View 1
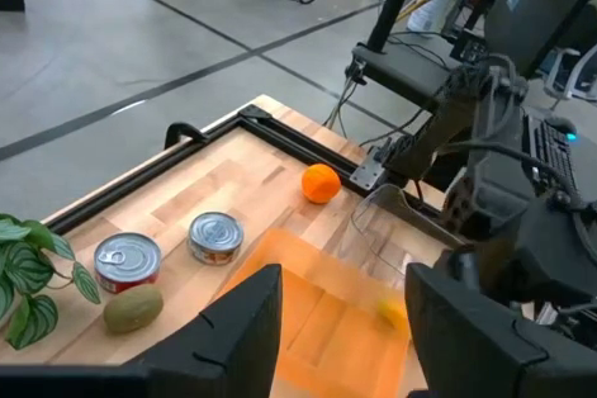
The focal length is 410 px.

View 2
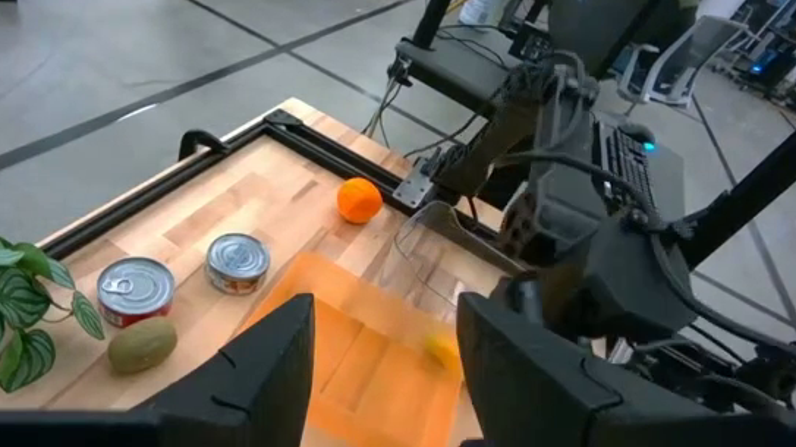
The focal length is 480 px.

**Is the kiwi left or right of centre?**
left

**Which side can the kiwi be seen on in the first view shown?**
left

